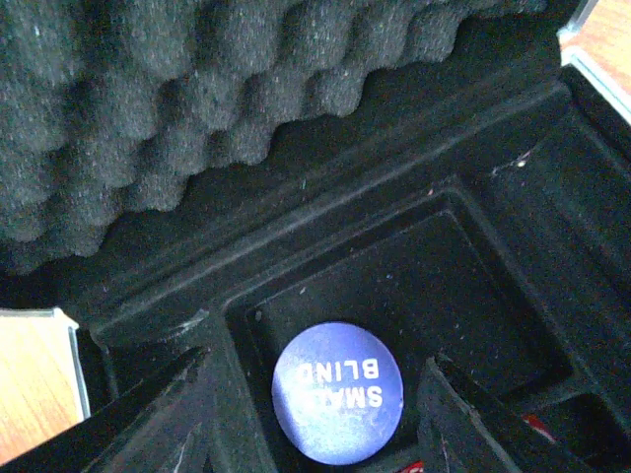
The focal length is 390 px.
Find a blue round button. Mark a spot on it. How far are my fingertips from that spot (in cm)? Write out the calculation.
Where the fingertips would meet: pixel (321, 365), depth ≈ 9.6 cm
Blue round button: pixel (338, 384), depth ≈ 13.4 cm
Ahead = object depth - fingertip depth = 13.4 - 9.6 = 3.8 cm
Right of the fingertips ≈ 0.7 cm
Down from the fingertips ≈ 2.0 cm
Total distance = √(ahead² + right² + down²) = √(3.8² + 0.7² + 2.0²) = 4.4 cm
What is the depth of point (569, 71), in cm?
12.4
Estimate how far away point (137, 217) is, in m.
0.133
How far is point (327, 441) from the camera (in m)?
0.129
